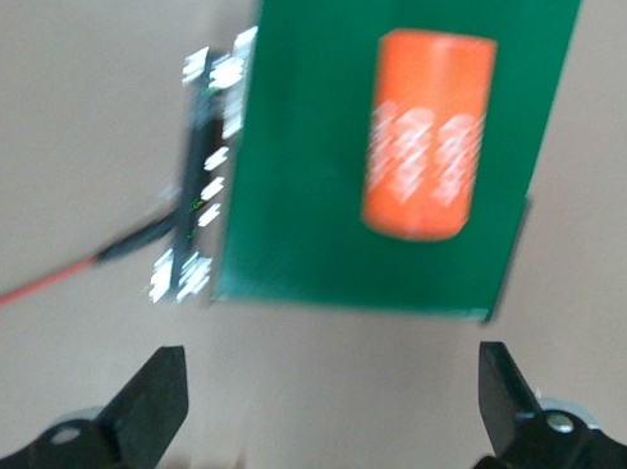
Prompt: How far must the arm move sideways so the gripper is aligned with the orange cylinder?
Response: For the orange cylinder: 3.4 centimetres to the right.

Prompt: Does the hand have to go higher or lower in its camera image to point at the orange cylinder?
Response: Up from the camera's view.

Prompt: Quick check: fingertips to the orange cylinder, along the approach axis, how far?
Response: I'd say 5.0 centimetres.

